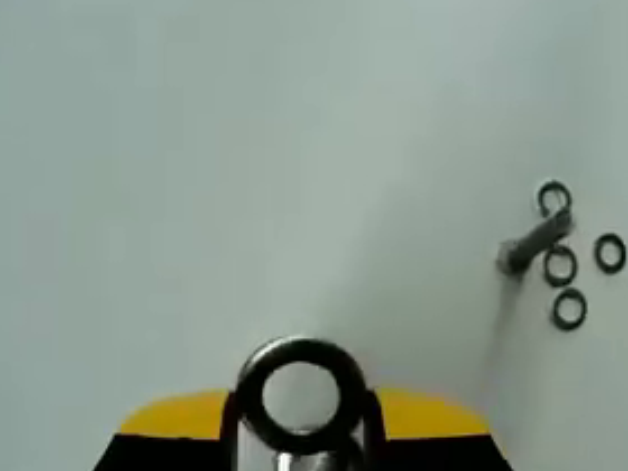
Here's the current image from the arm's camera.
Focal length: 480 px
Input: Please tell me the depth of the spot at pixel x=106, y=115 as seen from the camera. Round it.
Output: approximately 0.24 m
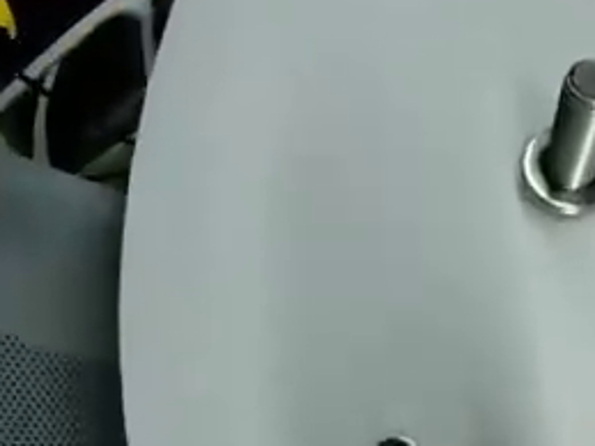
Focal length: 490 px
Input: Please tell me the depth of the spot at pixel x=380, y=77 as seen from the camera. Round it.
Output: approximately 0.23 m
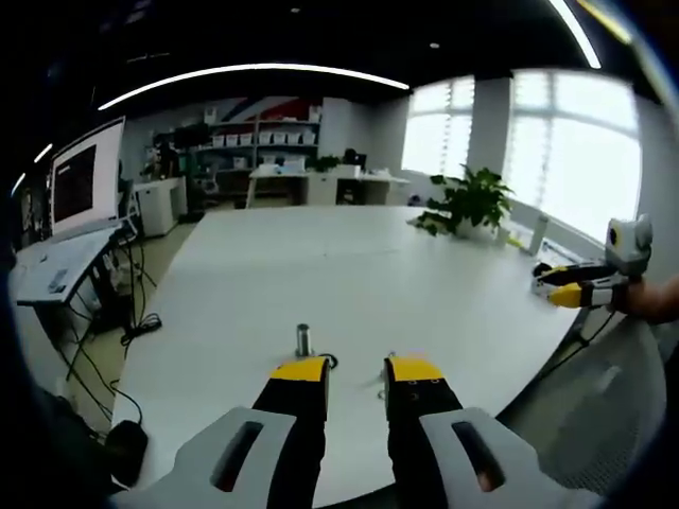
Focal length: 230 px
Input: Please tell me the depth of the spot at pixel x=205, y=278 as seen from the camera. Round it.
Output: approximately 0.48 m
